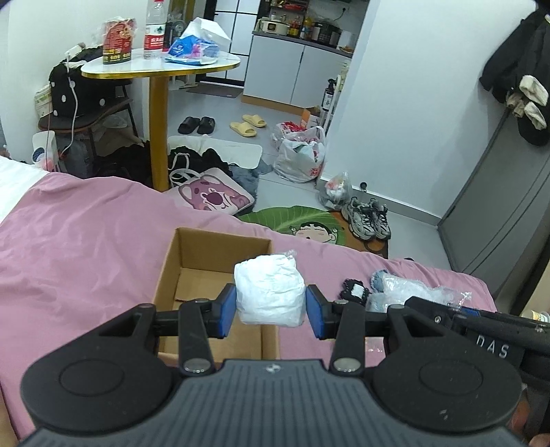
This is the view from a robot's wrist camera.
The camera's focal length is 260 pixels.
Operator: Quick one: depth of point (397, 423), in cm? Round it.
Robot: 4 cm
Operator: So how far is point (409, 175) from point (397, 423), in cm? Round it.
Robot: 159 cm
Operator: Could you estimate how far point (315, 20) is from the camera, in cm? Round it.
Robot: 193 cm
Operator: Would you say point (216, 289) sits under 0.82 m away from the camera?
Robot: Yes
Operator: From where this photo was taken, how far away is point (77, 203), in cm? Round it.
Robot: 46 cm
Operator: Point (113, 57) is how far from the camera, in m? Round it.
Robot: 0.54 m
